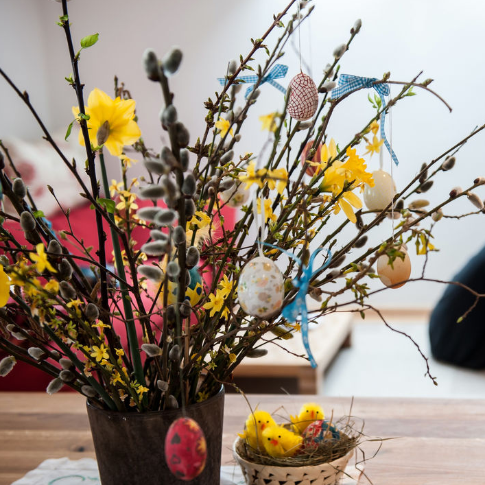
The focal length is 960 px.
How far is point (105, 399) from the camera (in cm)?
106.0
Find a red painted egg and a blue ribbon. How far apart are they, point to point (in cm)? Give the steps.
Red painted egg: pixel (185, 448), depth ~ 92.5 cm
Blue ribbon: pixel (302, 293), depth ~ 91.0 cm
Offset across the image ~ 18.9 cm
Depth offset = 92.5 - 91.0 = 1.5 cm
Total distance = sqrt(offset across the image**2 + depth offset**2) = sqrt(18.9**2 + 1.5**2) = 19.0 cm
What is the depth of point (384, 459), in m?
1.33
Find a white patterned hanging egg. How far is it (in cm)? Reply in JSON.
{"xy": [261, 288], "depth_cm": 92.6}
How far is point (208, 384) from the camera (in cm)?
112.1
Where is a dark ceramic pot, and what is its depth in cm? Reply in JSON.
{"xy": [151, 476], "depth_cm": 106.0}
